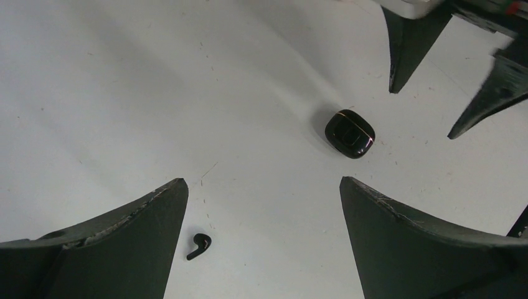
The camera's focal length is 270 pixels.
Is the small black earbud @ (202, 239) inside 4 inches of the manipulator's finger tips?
Nope
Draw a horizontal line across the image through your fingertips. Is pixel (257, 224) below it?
Yep
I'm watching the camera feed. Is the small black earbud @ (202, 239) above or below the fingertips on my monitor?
Below
